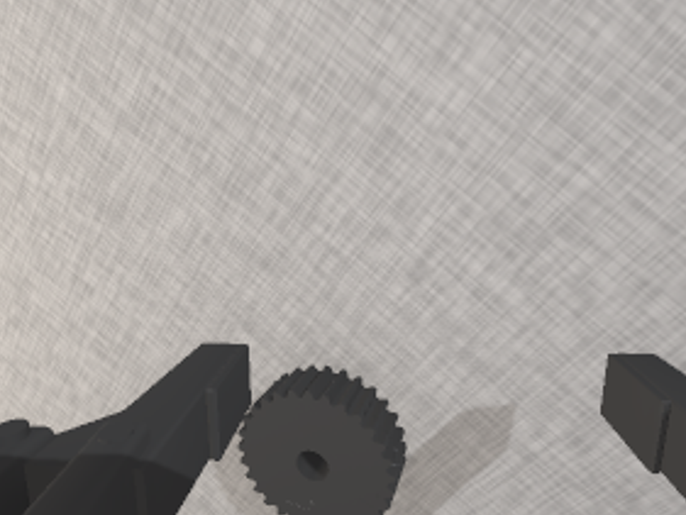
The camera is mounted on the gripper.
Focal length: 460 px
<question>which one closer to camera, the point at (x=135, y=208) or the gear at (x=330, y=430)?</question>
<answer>the gear at (x=330, y=430)</answer>
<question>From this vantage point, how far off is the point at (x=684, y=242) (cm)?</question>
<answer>roughly 10.3 centimetres</answer>
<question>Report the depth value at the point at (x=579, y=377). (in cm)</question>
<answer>roughly 12.1 centimetres</answer>
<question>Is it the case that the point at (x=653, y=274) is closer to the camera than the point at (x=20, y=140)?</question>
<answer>yes</answer>
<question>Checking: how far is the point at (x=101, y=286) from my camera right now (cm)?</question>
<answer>roughly 17.6 centimetres</answer>
